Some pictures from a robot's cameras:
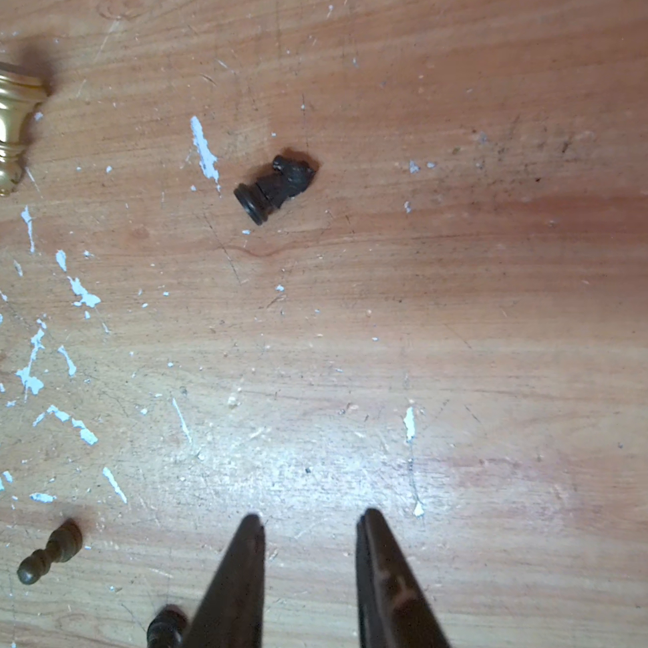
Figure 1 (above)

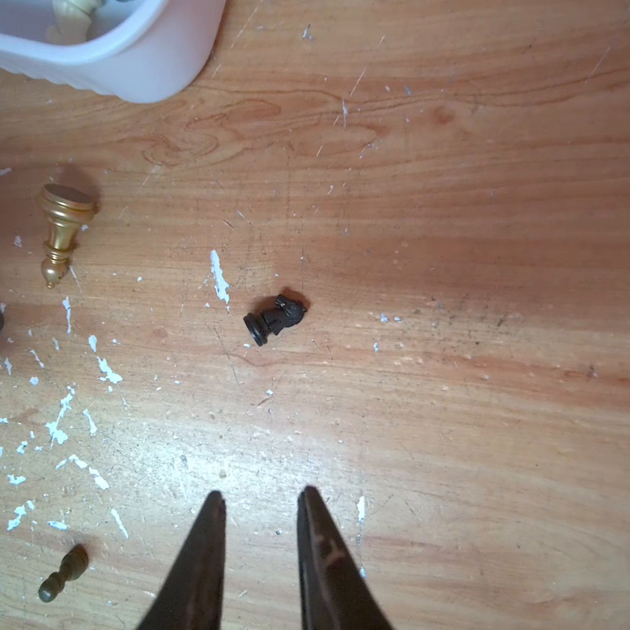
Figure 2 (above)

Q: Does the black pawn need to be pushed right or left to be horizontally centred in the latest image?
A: Right
